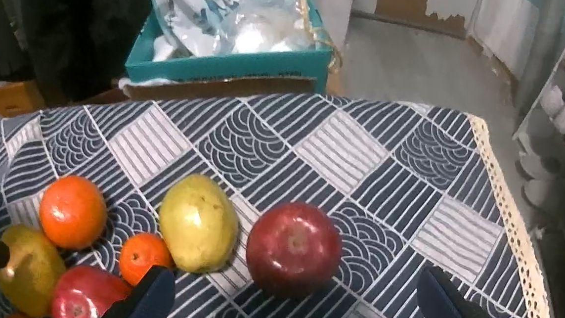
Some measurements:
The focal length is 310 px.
Is a rightward move in the image the correct choice for getting from the yellow-green fruit seen at 198,221 to the dark red apple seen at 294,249? yes
If a plate must go to the right of both the dark red apple and the yellow-green fruit seen at 198,221 in the image, which one must it go beside, the yellow-green fruit seen at 198,221 or the dark red apple? the dark red apple
